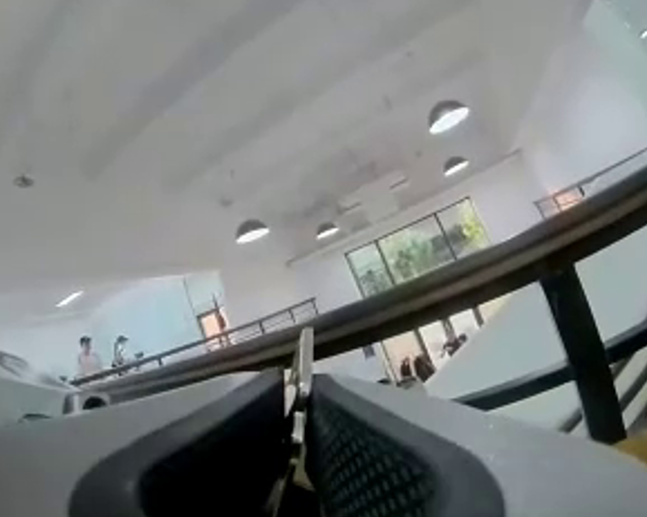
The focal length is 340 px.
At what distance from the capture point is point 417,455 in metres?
0.075

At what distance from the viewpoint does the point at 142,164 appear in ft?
13.511

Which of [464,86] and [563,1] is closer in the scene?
[563,1]

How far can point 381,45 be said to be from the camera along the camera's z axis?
3.593m

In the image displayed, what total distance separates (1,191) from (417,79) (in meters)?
5.749

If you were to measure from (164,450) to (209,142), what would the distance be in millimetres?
4709

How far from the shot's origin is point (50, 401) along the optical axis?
5.78 inches

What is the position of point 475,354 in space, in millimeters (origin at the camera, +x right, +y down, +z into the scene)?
(820, 529, 1778)

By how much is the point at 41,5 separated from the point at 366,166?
206.60 inches

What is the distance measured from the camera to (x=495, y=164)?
19.000 feet

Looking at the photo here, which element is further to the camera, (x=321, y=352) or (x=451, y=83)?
(x=451, y=83)

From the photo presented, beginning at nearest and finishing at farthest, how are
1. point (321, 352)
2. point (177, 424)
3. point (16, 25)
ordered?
point (177, 424) < point (321, 352) < point (16, 25)

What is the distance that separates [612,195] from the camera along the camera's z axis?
16.70 inches

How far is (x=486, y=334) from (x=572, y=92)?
2.883m

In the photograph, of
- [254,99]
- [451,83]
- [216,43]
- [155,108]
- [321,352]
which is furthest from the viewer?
[451,83]

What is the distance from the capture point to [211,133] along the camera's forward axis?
4.070m

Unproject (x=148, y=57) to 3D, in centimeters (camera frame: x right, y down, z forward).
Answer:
(-164.3, -188.4, 263.1)

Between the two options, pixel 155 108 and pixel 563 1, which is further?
pixel 155 108

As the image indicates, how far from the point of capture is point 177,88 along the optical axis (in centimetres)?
316.9

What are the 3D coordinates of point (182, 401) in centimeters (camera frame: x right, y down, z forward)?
(-3.7, 3.9, 8.4)

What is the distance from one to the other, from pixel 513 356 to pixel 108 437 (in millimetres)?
1852

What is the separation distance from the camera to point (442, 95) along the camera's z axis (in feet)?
15.770

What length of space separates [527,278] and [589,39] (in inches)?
117.83
